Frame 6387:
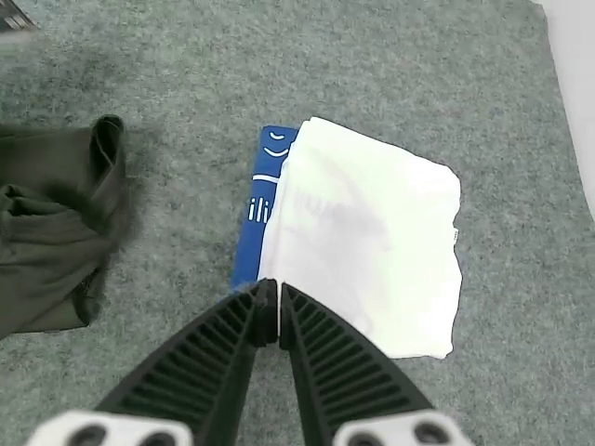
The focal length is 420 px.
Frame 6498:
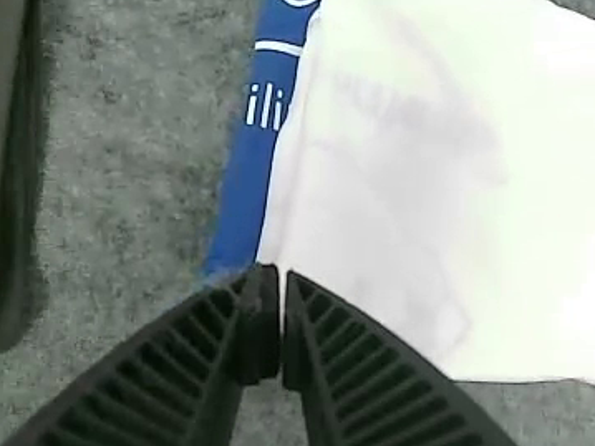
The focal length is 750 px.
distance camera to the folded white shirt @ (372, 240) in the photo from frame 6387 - 30.7 cm
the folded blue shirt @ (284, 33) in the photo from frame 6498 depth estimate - 31.6 cm
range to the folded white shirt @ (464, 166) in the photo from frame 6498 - 29.2 cm
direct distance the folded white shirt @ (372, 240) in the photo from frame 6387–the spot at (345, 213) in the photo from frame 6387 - 2.8 cm
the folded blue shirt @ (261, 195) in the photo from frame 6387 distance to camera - 32.8 cm
